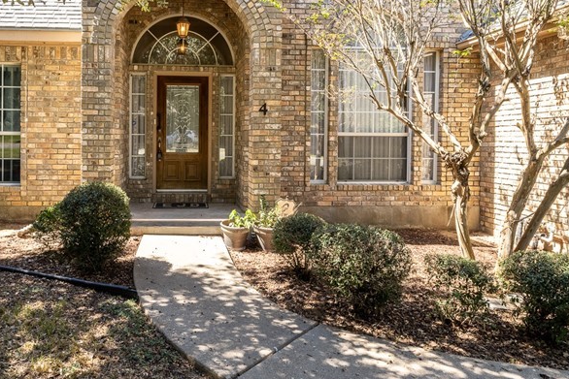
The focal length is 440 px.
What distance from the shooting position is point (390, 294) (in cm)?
457

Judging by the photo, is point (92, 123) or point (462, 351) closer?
point (462, 351)

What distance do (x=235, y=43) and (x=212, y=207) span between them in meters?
3.40

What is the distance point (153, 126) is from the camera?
866 cm

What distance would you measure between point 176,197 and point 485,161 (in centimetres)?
604

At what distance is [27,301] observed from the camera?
4.29 metres

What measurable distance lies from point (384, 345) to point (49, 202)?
663 centimetres

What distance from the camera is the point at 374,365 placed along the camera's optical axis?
149 inches

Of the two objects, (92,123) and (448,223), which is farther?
(448,223)

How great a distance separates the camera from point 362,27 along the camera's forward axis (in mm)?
6154

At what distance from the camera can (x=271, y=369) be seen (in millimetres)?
3537

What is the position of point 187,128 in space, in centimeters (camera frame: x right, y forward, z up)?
(-210, 897, 131)

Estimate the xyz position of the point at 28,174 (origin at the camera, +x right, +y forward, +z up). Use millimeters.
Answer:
(-4954, 7736, 273)

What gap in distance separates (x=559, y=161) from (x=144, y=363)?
22.1ft

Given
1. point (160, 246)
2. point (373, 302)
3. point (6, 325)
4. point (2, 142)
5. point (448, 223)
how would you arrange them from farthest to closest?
point (448, 223)
point (2, 142)
point (160, 246)
point (373, 302)
point (6, 325)

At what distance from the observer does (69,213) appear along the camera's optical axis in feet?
16.5

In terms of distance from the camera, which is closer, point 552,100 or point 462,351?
point 462,351

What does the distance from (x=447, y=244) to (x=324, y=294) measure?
343cm

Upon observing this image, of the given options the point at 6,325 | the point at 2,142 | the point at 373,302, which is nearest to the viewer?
the point at 6,325

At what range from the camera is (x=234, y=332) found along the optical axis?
4.07 m

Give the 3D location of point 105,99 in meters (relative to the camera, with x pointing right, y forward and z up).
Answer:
(-2.87, 6.47, 1.44)

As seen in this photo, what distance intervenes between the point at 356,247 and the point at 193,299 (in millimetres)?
1782

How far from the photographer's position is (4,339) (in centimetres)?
354
